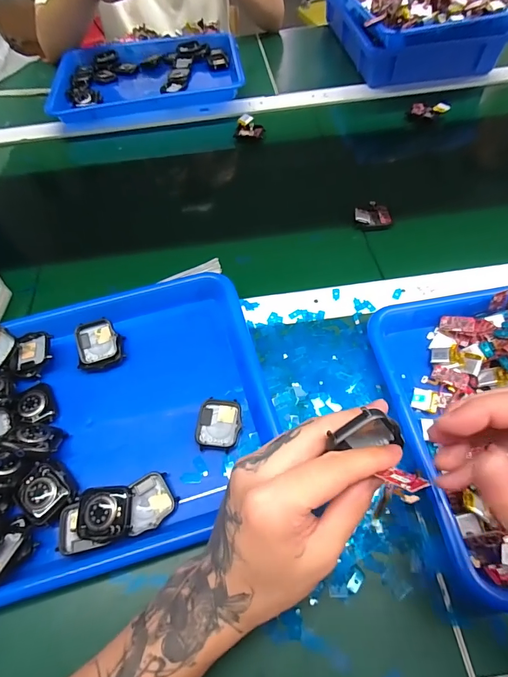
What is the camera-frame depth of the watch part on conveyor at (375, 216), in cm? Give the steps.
Edges: (353, 217), (392, 217)
True size across the line of sight: about 4.9 cm
Size in pixels = 392 - 353 = 39 px
Focal length: about 360 px
Distance = focal length * true size / size in pixels = 360 * 4.9 / 39 = 45.2 cm
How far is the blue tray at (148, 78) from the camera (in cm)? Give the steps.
Edges: (46, 100), (243, 70)
True size across the line of sight: about 37.1 cm
Size in pixels = sqrt((243 - 46)^2 + (100 - 70)^2) = 199 px
Distance = focal length * true size / size in pixels = 360 * 37.1 / 199 = 67.1 cm
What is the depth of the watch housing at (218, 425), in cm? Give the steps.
Edges: (217, 399), (217, 449)
True size across the line of sight: about 4.6 cm
Size in pixels = 449 - 399 = 50 px
Distance = focal length * true size / size in pixels = 360 * 4.6 / 50 = 33.1 cm
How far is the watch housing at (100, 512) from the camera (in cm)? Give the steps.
Edges: (103, 487), (103, 543)
True size across the line of sight: about 4.5 cm
Size in pixels = 543 - 487 = 56 px
Distance = focal length * true size / size in pixels = 360 * 4.5 / 56 = 28.9 cm
